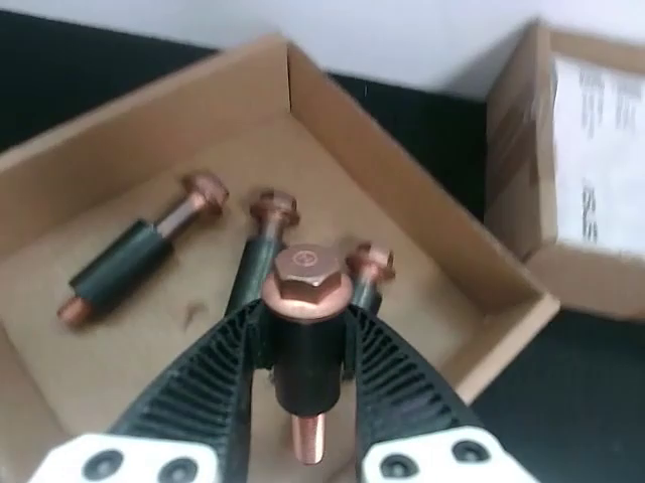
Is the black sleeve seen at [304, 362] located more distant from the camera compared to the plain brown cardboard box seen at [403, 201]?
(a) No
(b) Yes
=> (a)
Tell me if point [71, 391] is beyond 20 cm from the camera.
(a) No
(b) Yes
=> (a)
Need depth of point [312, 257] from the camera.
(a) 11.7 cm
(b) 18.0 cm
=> (a)
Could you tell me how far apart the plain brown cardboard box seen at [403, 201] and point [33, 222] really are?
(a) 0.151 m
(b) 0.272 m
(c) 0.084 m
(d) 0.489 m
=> (a)
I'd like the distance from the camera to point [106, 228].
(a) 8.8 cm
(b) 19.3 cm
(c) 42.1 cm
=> (b)
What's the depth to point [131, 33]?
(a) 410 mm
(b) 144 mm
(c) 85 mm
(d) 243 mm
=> (d)
